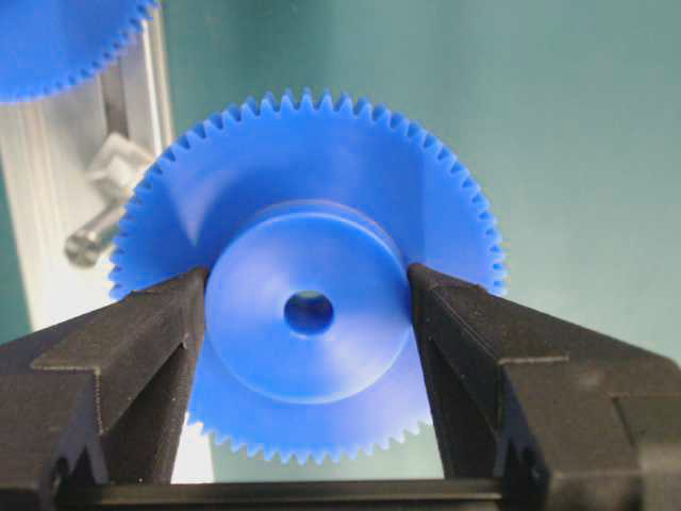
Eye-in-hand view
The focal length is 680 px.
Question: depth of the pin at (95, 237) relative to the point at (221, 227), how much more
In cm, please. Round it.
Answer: Roughly 10 centimetres.

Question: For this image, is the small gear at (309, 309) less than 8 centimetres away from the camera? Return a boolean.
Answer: false

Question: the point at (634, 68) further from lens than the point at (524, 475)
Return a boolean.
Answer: true

